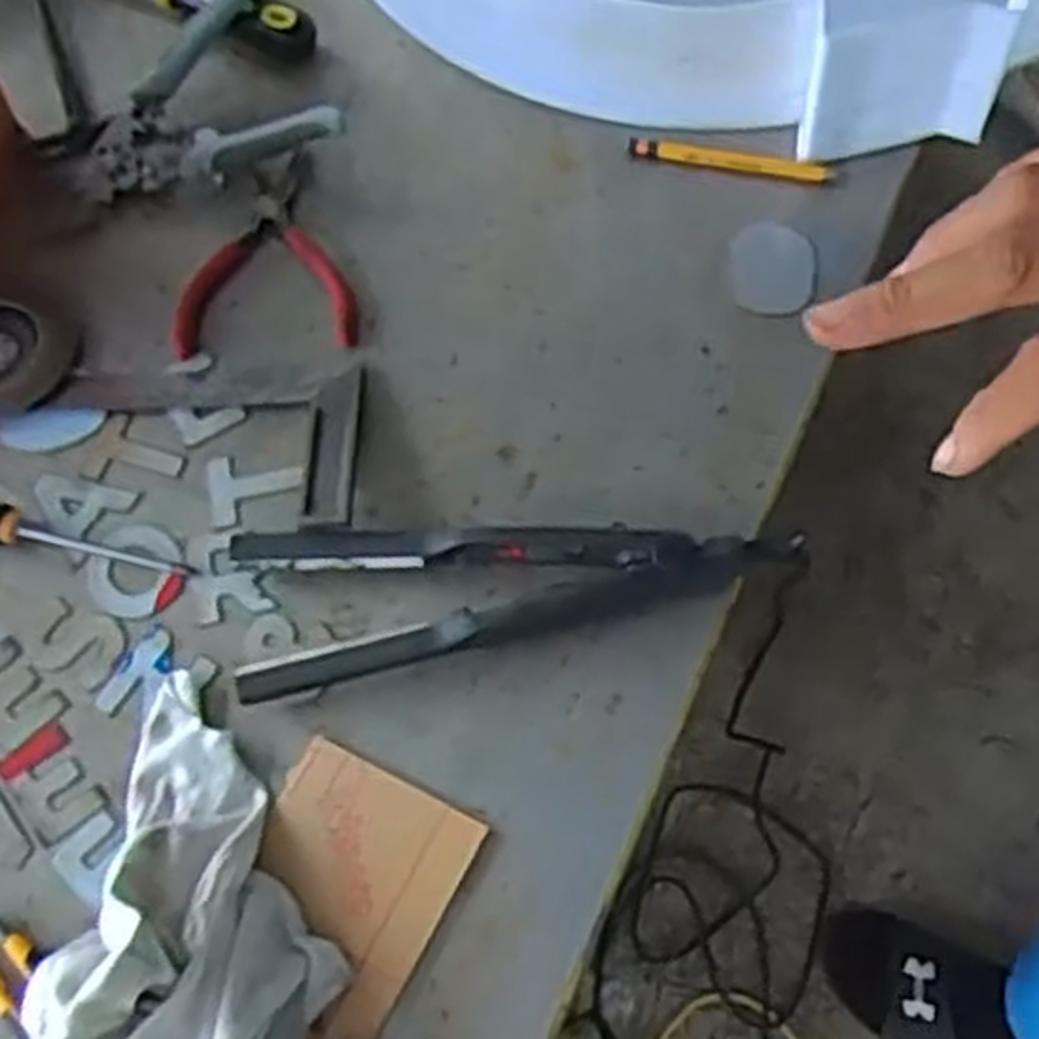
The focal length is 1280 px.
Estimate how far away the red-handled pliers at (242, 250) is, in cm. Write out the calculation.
Opposite edges: (305, 154), (178, 364)
Real size across the view ≈ 14.5 cm
Size in the image = sqrt((305 - 178)^2 + (364 - 154)^2) = 245 px
Distance from the camera = focal length * real size / size in the image = 1280 * 14.5 / 245 = 75.8 cm
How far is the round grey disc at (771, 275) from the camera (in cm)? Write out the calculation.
Opposite edges: (771, 221), (771, 318)
Real size across the view ≈ 5.7 cm
Size in the image = 318 - 221 = 97 px
Distance from the camera = focal length * real size / size in the image = 1280 * 5.7 / 97 = 75.2 cm
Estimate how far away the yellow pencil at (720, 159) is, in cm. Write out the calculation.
Opposite edges: (628, 145), (835, 177)
Real size across the view ≈ 12.8 cm
Size in the image = sqrt((835 - 628)^2 + (177 - 145)^2) = 209 px
Distance from the camera = focal length * real size / size in the image = 1280 * 12.8 / 209 = 78.4 cm
